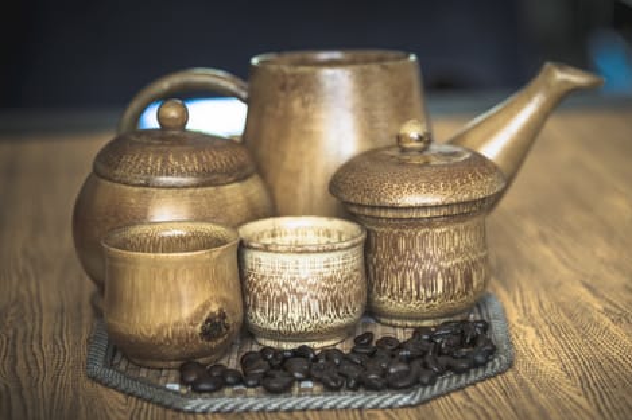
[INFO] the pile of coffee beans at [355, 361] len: 12cm.
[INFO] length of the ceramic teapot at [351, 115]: 22cm.
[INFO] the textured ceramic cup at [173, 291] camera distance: 62cm.
